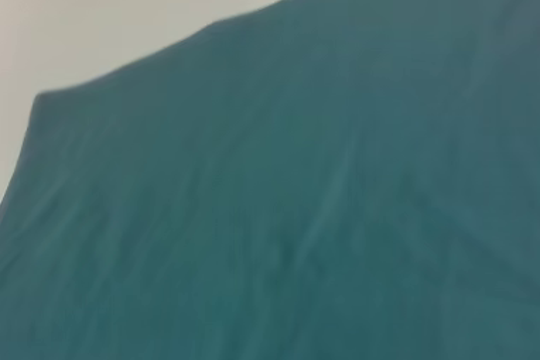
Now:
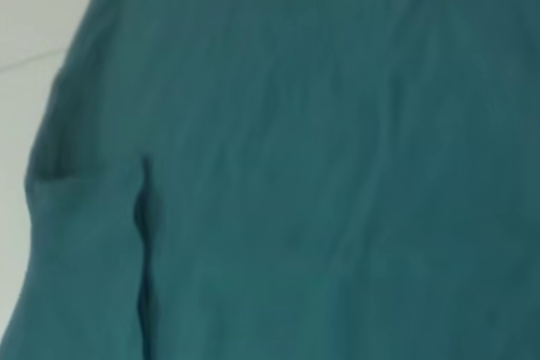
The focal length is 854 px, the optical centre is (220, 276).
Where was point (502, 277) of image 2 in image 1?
out of view
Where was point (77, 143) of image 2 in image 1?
out of view
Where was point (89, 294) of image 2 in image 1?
out of view
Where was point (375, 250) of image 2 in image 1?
out of view
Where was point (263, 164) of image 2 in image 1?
out of view
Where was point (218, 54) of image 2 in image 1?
out of view
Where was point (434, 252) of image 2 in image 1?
out of view
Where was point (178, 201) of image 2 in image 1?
out of view
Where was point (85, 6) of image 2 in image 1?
out of view
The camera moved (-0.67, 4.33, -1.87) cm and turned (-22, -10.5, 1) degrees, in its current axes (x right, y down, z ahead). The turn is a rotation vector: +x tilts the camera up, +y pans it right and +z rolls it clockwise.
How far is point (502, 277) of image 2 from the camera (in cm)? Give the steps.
Match in image 1: out of view, so can't triangulate
Depth by eye ≈ 31.8 cm
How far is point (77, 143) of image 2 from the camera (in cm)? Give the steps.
Match in image 1: out of view, so can't triangulate
Depth by eye ≈ 55.0 cm
